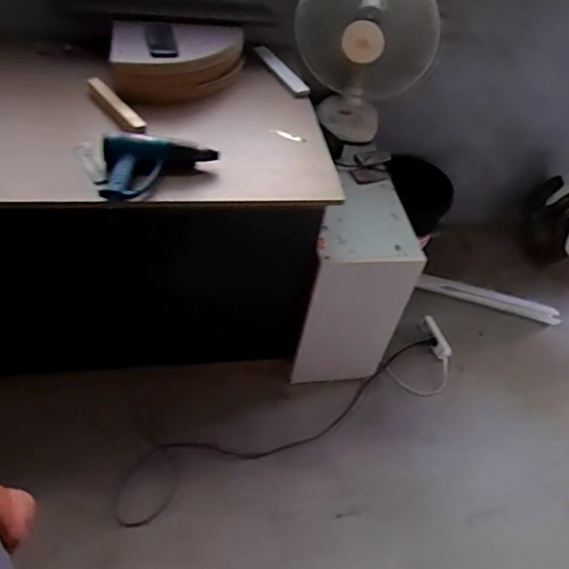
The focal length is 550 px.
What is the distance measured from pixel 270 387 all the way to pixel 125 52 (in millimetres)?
1092

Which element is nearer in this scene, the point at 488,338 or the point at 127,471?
the point at 127,471

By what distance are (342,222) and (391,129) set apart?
0.578m

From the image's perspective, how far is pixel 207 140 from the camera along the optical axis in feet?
4.918

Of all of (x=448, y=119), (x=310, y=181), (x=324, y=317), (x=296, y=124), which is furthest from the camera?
(x=448, y=119)

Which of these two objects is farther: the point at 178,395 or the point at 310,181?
the point at 178,395

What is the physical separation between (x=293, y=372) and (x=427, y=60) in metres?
1.037

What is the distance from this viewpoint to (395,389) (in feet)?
6.071

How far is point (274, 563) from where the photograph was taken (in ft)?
4.848

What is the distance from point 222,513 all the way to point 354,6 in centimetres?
141.3

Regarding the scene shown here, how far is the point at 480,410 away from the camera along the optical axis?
1790mm

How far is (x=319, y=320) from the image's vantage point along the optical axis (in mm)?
1651

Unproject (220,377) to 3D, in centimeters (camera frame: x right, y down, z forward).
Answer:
(-20.7, 30.0, 178.1)

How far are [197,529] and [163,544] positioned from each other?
9.6 cm

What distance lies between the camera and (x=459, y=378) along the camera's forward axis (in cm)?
202.9

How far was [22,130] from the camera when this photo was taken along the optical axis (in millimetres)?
1658

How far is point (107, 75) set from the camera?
1.552 metres

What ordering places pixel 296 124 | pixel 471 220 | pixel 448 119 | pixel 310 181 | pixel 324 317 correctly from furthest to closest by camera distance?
pixel 471 220 → pixel 448 119 → pixel 324 317 → pixel 296 124 → pixel 310 181

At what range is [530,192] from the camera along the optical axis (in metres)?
2.140

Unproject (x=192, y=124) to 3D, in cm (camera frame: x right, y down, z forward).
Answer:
(-25.1, -43.5, 150.1)

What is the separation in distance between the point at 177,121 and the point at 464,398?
49.04 inches

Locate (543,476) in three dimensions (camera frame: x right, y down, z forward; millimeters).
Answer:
(775, 576, 1657)

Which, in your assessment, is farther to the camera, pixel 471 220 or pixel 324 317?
pixel 471 220
